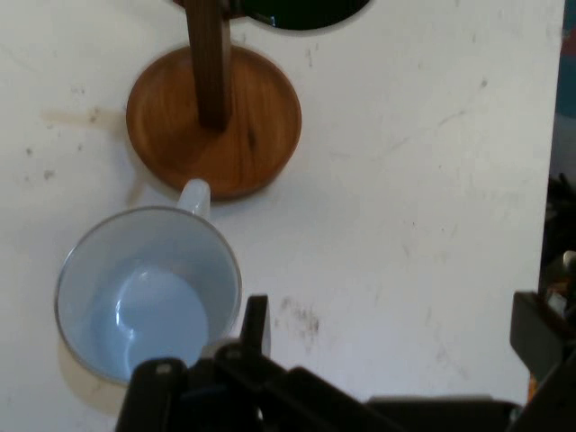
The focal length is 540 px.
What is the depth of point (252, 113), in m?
0.48
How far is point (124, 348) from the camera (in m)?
0.40
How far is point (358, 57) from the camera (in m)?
0.52
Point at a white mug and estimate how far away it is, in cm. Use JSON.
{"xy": [148, 297], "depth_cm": 41.1}
